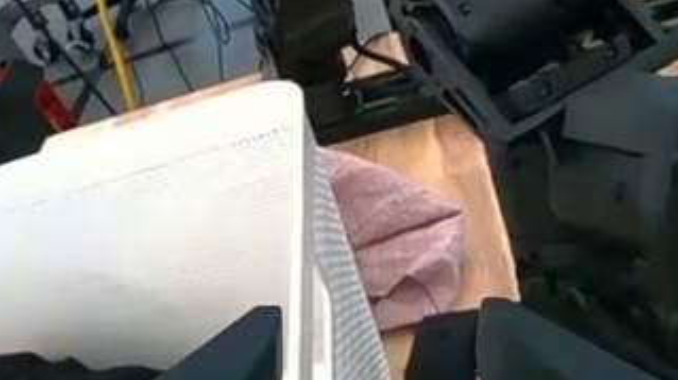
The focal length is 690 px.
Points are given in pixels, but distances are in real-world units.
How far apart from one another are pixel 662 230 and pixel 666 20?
19.47 inches

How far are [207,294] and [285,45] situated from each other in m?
0.251

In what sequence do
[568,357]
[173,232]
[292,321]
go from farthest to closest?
[173,232] > [292,321] > [568,357]

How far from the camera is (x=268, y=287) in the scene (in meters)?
0.422

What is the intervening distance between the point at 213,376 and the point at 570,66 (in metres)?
0.240

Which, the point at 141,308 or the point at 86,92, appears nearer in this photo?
the point at 141,308

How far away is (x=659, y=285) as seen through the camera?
0.761 feet

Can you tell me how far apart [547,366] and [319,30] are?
1.750 feet

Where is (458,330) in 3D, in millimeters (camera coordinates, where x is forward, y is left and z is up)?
(374, -65, -77)

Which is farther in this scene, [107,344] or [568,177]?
[107,344]

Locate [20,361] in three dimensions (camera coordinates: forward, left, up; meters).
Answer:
(0.432, 0.205, -0.111)

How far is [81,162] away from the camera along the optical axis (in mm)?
374

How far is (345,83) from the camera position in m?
0.678

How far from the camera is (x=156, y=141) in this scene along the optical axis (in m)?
0.366

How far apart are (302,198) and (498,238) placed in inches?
10.82

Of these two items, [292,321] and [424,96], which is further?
[424,96]

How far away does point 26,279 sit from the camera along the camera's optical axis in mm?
421

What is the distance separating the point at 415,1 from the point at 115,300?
266mm

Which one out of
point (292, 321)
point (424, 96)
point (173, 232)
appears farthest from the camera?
point (424, 96)

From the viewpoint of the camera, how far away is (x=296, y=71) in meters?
0.615

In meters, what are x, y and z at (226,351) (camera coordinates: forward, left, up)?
(0.083, 0.014, -0.020)

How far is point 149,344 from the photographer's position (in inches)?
17.79

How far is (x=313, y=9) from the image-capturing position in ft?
1.885
